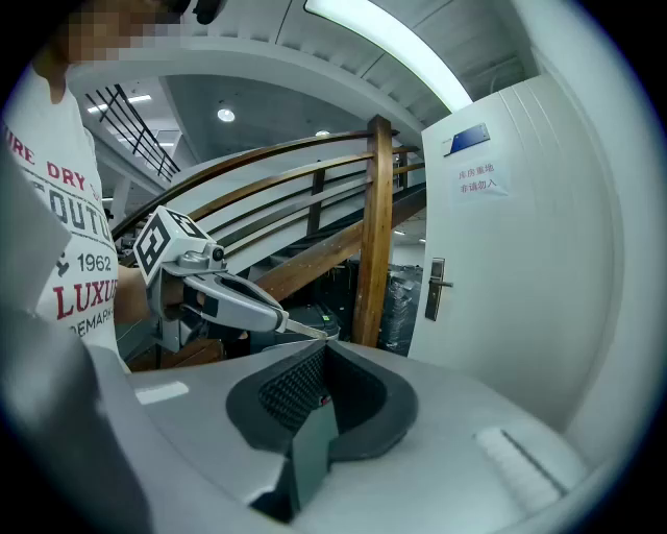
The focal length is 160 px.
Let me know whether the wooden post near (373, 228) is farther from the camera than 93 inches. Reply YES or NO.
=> NO.
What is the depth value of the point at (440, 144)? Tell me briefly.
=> Around 28.3 inches.
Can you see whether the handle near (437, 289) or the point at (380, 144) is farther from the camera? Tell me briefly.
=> The point at (380, 144) is the farther one.
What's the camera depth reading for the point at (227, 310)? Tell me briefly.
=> Estimated at 5.1 inches.
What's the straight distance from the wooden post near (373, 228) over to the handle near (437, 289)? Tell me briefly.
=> approx 23.4 inches
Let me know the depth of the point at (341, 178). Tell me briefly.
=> Its depth is about 98.6 inches.
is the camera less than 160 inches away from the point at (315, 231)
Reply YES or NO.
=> YES.
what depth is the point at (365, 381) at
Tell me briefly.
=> 2.5 inches from the camera.
